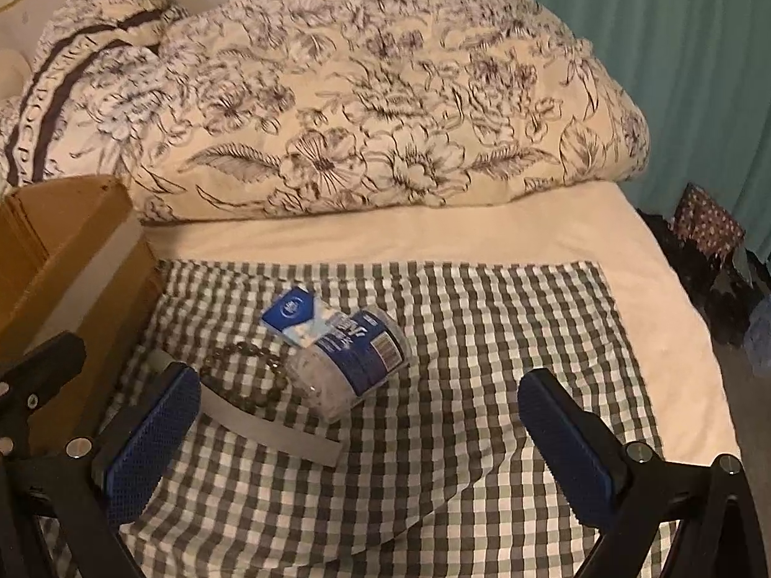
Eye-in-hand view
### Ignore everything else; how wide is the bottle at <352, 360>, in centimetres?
5.5 centimetres

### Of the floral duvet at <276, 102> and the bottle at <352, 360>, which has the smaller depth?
the bottle

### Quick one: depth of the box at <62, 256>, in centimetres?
23.7 centimetres

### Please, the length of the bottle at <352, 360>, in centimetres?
9.0 centimetres

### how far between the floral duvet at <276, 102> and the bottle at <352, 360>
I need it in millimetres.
344 millimetres

